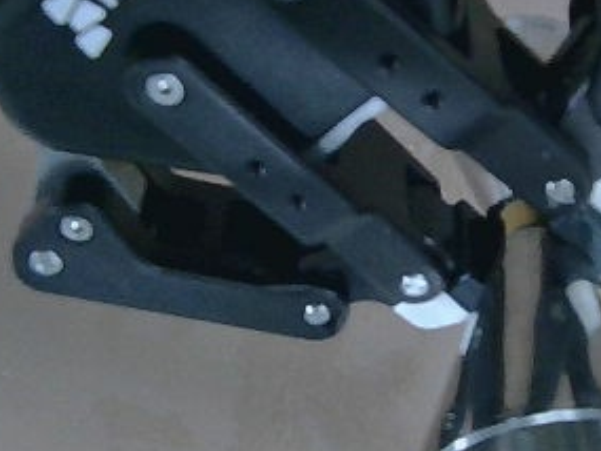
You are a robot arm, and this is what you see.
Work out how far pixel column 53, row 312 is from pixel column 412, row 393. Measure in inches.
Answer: The distance of pixel column 53, row 312 from pixel column 412, row 393 is about 7.2 inches.
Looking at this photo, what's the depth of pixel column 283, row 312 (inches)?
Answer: Measured from the camera, pixel column 283, row 312 is 7.1 inches away.
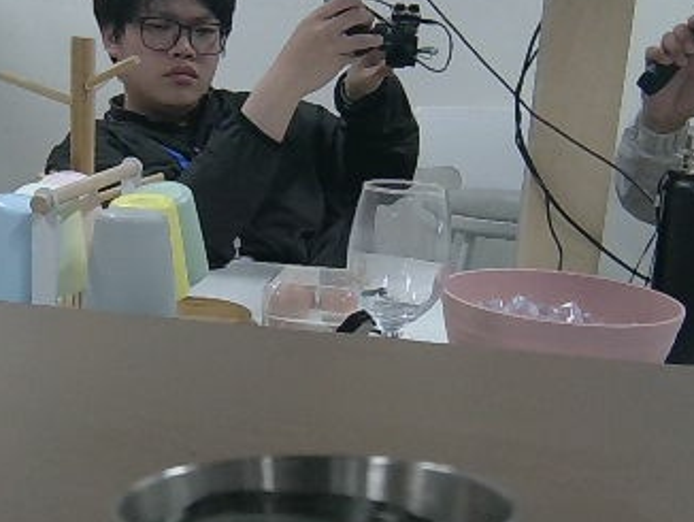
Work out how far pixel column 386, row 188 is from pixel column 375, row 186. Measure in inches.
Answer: The distance of pixel column 386, row 188 from pixel column 375, row 186 is about 0.6 inches.
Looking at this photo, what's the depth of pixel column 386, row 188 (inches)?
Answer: Measured from the camera, pixel column 386, row 188 is 28.7 inches away.
